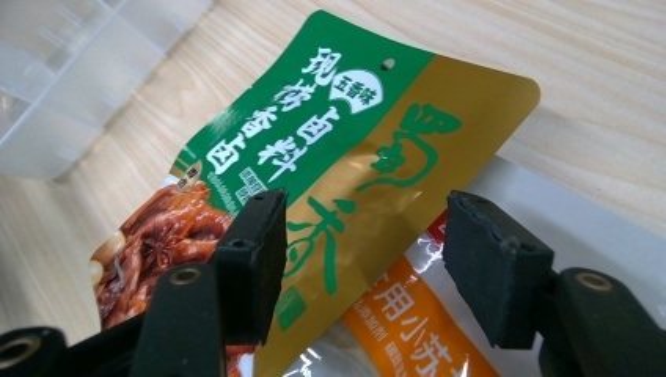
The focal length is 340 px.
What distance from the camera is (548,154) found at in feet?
0.53

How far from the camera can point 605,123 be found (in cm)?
15.7

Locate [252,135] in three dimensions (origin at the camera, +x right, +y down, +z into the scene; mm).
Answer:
(-47, -31, 200)

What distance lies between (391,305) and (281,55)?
0.17 meters

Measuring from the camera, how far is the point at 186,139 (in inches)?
9.22

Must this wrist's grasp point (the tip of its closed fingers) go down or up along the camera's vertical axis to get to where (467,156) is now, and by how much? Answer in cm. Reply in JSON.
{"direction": "up", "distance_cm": 1.9}

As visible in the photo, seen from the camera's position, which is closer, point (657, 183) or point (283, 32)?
point (657, 183)

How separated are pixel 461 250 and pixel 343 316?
0.07 meters

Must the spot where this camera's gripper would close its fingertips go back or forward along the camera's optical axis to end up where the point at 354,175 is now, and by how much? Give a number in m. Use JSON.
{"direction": "forward", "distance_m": 0.043}

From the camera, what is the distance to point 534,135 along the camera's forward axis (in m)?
0.17

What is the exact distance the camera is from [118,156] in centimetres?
25.0

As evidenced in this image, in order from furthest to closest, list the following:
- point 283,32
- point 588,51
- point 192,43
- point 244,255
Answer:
point 192,43, point 283,32, point 588,51, point 244,255

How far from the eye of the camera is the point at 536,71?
0.17 m

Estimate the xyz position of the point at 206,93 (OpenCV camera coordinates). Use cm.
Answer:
(-8.9, -6.7, 24.1)

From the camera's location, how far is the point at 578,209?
0.361 ft

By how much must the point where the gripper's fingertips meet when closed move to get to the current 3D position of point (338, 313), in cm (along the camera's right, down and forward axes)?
(-0.7, 3.9, 1.3)

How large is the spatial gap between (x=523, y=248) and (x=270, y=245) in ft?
0.18

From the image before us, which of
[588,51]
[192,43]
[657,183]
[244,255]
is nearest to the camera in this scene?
[244,255]

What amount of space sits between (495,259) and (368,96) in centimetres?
12.1

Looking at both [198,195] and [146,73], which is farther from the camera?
[146,73]

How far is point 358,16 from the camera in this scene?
0.22 metres

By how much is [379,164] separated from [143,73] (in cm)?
20.7

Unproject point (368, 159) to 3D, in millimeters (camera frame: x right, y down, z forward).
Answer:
(16, -13, 156)

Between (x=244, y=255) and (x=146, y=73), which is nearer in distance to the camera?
(x=244, y=255)

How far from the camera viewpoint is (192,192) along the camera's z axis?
0.20 m

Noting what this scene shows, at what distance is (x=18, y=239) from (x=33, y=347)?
27.9 centimetres

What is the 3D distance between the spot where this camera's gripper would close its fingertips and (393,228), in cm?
2.6
